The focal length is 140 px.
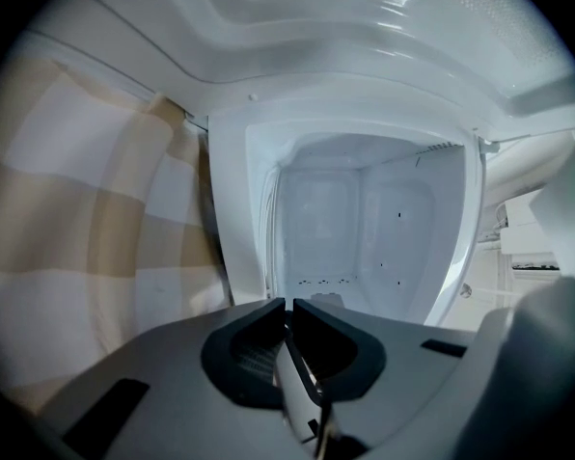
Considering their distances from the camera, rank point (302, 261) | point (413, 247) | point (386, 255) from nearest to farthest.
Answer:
point (413, 247) < point (386, 255) < point (302, 261)

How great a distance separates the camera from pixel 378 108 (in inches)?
2.46

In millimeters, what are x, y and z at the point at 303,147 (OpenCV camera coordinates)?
(24, -127, 204)

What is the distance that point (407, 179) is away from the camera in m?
0.154

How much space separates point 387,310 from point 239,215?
0.900 feet

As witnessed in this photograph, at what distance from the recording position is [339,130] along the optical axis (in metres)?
0.093

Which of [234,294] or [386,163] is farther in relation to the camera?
[386,163]

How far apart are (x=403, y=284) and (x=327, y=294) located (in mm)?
170

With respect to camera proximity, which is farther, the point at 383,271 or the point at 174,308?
the point at 383,271

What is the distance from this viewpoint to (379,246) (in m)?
0.265

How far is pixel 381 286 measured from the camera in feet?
0.796

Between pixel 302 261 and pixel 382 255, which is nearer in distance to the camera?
pixel 382 255

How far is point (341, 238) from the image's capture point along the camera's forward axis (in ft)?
1.165

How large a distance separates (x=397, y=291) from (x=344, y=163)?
25.8cm

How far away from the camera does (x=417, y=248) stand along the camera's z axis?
0.151 metres

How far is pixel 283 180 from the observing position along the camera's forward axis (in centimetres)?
31.9

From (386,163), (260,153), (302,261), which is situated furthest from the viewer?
(302,261)

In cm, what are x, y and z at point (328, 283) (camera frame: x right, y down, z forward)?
(10.5, 13.6, 35.2)

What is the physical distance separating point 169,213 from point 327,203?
32.2cm

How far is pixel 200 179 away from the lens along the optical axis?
95mm

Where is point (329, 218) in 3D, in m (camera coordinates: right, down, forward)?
(0.103, -0.029, 0.349)

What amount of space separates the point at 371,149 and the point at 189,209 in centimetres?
22.8
